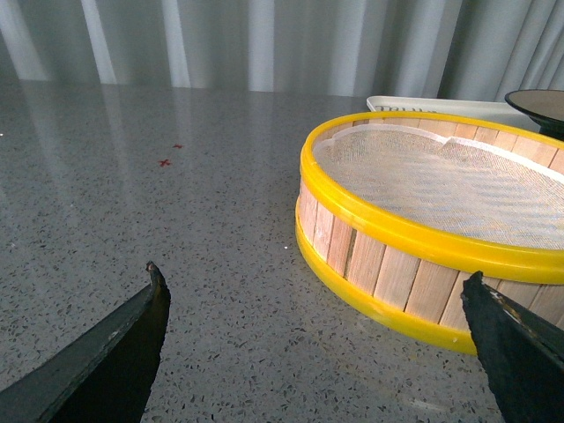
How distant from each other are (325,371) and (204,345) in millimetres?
64

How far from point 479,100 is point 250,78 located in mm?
450

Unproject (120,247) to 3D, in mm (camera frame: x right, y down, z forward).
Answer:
(-116, 22, 251)

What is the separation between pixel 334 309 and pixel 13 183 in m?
0.315

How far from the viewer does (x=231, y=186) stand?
0.338 meters

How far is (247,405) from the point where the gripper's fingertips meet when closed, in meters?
0.089

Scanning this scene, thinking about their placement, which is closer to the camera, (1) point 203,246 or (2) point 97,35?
(1) point 203,246

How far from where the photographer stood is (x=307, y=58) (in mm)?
671

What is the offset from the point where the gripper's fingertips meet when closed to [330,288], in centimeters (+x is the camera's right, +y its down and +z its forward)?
(2.2, 2.4, 11.8)

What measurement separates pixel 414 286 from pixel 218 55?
62.9 centimetres

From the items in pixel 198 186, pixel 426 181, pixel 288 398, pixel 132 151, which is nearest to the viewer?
pixel 288 398

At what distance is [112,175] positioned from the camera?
0.346m

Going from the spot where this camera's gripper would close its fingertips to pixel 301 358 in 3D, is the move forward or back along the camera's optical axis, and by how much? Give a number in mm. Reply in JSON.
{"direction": "forward", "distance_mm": 79}

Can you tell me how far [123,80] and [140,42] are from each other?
0.256 feet

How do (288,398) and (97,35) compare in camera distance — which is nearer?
(288,398)

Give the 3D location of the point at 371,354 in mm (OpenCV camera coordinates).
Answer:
(47, 73, 185)

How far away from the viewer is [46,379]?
6.3 centimetres

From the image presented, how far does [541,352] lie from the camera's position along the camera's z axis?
0.073 meters

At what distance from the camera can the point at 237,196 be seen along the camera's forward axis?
12.71 inches

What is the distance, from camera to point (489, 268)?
6.22 inches

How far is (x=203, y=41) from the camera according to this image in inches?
25.34

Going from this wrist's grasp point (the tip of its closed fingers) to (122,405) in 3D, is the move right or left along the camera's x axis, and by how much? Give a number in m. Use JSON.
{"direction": "left", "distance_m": 0.044}

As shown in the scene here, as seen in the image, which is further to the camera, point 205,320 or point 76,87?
point 76,87

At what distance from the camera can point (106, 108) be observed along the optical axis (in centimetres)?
54.5

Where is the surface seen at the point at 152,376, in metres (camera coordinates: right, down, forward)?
(-0.033, 0.041, 0.089)

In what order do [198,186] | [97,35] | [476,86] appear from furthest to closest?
[476,86], [97,35], [198,186]

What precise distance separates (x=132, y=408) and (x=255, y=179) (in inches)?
11.23
